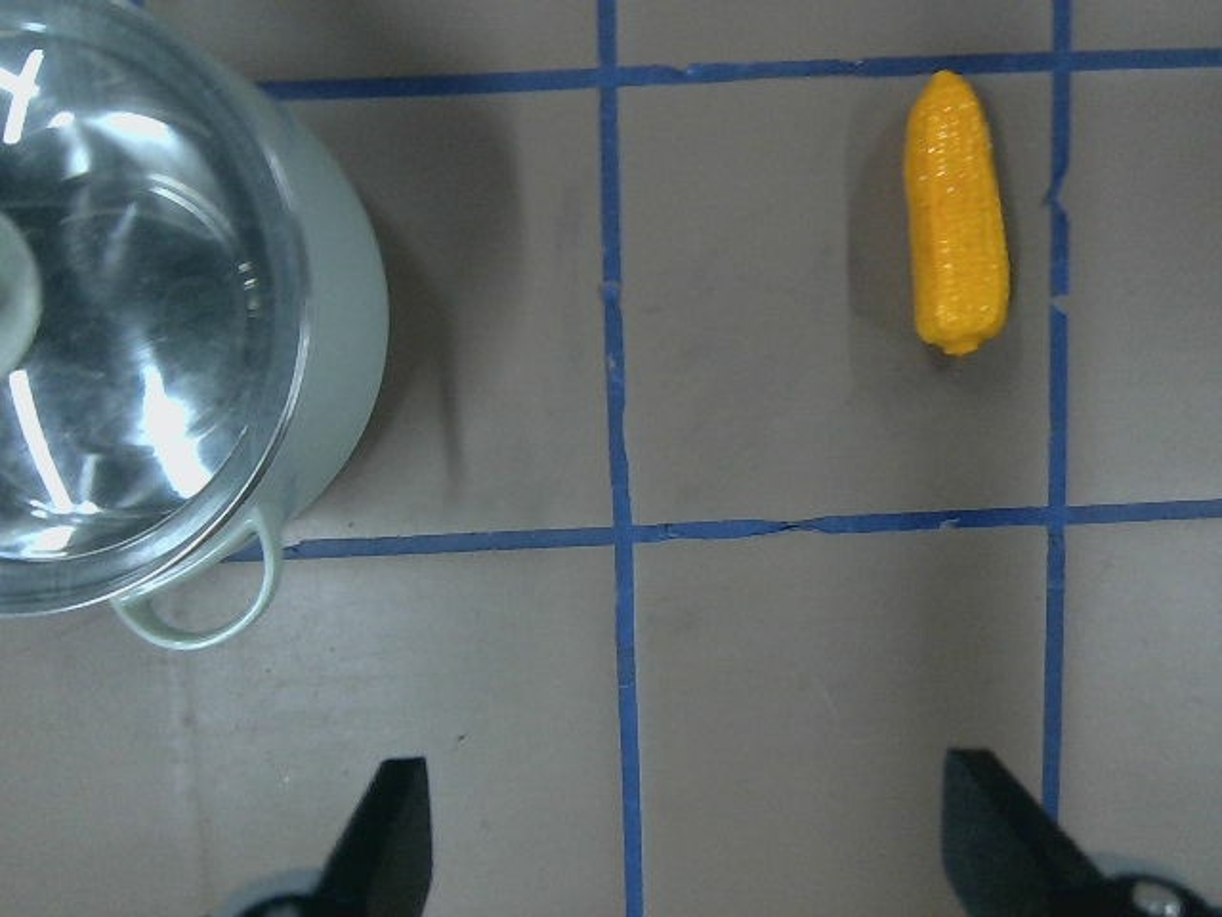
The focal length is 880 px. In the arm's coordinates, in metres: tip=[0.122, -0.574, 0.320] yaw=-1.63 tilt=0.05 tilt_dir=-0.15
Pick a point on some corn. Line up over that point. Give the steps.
Corn: at (957, 234)
Spot straight below the gripper: (637, 542)
Gap right in the image ≈ 0.156 m
Gap up in the image ≈ 0.155 m
Image right, in the arm's axes = (cos(yaw), sin(yaw)) = (cos(-1.63), sin(-1.63)) = (-0.059, -0.998)
Image up, in the arm's axes = (-sin(yaw), cos(yaw)) = (0.998, -0.059)
Move = gap right × image right + gap up × image up = 0.156 × (-0.059, -0.998) + 0.155 × (0.998, -0.059) = (0.145, -0.165) m
Goal = tip + move = (0.122, -0.574) + (0.145, -0.165) = (0.267, -0.739) m
Length of the move = √(0.145² + (-0.165)²) = 0.220 m
Lined up to begin with (within 0.02 m)? 0.220 ≥ 0.02, so no
